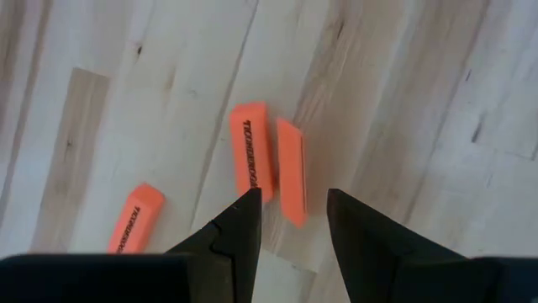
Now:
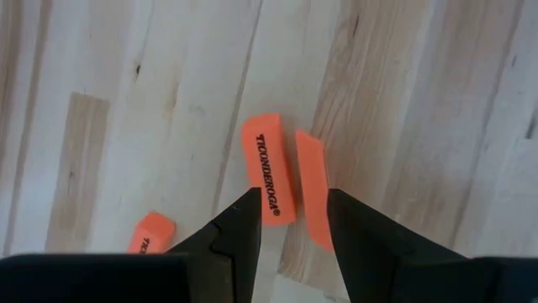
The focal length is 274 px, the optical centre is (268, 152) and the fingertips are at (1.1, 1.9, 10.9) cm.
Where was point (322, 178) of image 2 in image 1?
[298, 163]
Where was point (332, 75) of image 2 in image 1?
[315, 72]
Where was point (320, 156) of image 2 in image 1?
[299, 144]
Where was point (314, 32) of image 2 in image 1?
[303, 31]
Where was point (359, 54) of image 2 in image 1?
[340, 54]
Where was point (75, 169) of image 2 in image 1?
[72, 140]
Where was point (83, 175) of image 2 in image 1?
[80, 145]
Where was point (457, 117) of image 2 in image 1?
[418, 120]
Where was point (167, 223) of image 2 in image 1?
[157, 194]
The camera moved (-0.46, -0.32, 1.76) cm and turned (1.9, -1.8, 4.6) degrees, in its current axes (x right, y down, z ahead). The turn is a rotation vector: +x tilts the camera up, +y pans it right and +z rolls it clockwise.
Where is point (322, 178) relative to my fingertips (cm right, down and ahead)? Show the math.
In image 1: (298, 163)
Lens distortion: small
With the camera's turn undone = (298, 163) rotated by (-1.9, 1.8, -4.6) degrees = (308, 169)
Disparity in x = 308 - 322 = -14 px
Pixels from centre = 308 - 268 = 40 px
Depth = (focal length * move right - pixels from centre * move ahead) / disparity = (274 * (-0.46) - 40 * 1.76) / (-14) = (-126.04 - 70.4) / (-14) = -196.44 / (-14) = 14.0 cm
Right of the camera = (x - centre x) * depth / focal length = (322 - 268) * 14.0 / 274 = 2.8 cm
Down from the camera = (y - centre y) * depth / focal length = (178 - 152) * 14.0 / 274 = 1.3 cm
Offset = (right, down, depth) - fingertips = (2.8, 1.3, 14.0) - (1.1, 1.9, 10.9) = (1.7, -0.6, 3.1) cm
Between the fingers? no
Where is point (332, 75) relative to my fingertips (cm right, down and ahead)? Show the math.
In image 1: (315, 72)
Lens distortion: small
With the camera's turn undone = (315, 72) rotated by (-1.9, 1.8, -4.6) degrees = (317, 78)
Disparity in x = 317 - 332 = -15 px
Pixels from centre = 317 - 268 = 49 px
Depth = (focal length * move right - pixels from centre * move ahead) / disparity = (274 * (-0.46) - 49 * 1.76) / (-15) = (-126.04 - 86.24) / (-15) = -212.28 / (-15) = 14.2 cm
Right of the camera = (x - centre x) * depth / focal length = (332 - 268) * 14.2 / 274 = 3.3 cm
Down from the camera = (y - centre y) * depth / focal length = (75 - 152) * 14.2 / 274 = -4.0 cm
Offset = (right, down, depth) - fingertips = (3.3, -4.0, 14.2) - (1.1, 1.9, 10.9) = (2.2, -5.9, 3.3) cm
Between the fingers? no
